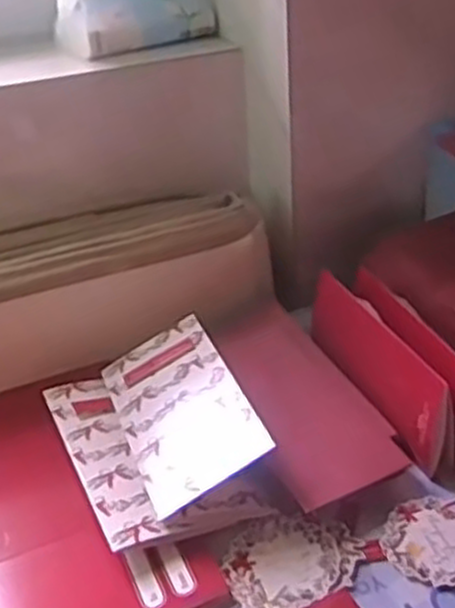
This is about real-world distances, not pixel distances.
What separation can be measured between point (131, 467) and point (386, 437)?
7.14 inches

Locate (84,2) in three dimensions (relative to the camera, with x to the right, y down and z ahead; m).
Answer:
(-0.123, -0.261, 0.681)

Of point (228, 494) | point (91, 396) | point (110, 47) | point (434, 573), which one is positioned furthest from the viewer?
point (110, 47)

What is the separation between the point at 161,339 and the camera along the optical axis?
64.2 cm

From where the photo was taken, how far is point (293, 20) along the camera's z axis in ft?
2.046

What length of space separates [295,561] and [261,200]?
1.200 feet

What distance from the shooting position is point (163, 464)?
1.778 ft

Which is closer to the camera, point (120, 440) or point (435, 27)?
point (120, 440)

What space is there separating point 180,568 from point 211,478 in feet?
0.188

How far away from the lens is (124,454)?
0.564m

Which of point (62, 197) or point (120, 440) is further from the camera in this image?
point (62, 197)

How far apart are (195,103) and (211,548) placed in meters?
0.553

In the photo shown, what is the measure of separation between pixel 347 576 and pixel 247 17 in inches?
18.13

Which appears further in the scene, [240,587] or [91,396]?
[91,396]

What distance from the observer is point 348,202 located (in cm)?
72.7

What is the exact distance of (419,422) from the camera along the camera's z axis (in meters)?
0.548

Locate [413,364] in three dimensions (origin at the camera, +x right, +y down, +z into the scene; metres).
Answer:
(0.131, 0.042, 0.546)

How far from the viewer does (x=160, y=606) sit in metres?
0.485

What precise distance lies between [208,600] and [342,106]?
42.4 centimetres

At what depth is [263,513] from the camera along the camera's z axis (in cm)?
53.7

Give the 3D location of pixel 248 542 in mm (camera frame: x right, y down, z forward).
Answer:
(14, 157, 526)

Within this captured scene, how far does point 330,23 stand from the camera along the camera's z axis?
0.646 m

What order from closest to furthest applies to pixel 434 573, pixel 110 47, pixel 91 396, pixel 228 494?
pixel 434 573 < pixel 228 494 < pixel 91 396 < pixel 110 47
